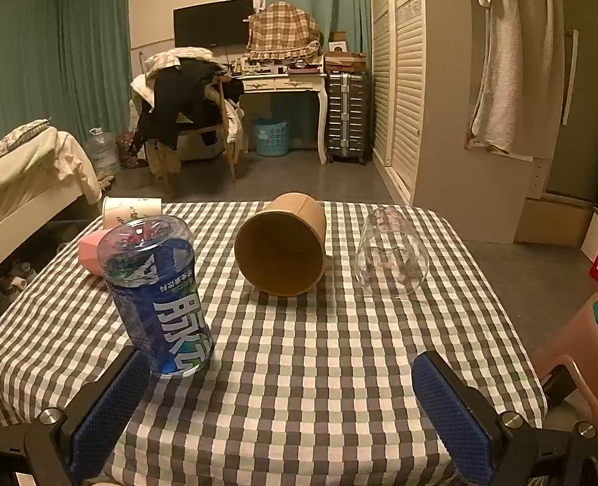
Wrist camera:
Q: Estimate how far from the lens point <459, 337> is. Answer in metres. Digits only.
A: 0.254
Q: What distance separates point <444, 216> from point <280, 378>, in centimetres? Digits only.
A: 133.9
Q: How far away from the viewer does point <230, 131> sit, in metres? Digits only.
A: 1.869
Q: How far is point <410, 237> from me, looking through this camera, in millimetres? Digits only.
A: 397
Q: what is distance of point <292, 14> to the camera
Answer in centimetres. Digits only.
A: 210.8
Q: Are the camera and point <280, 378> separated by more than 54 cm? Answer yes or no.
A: no
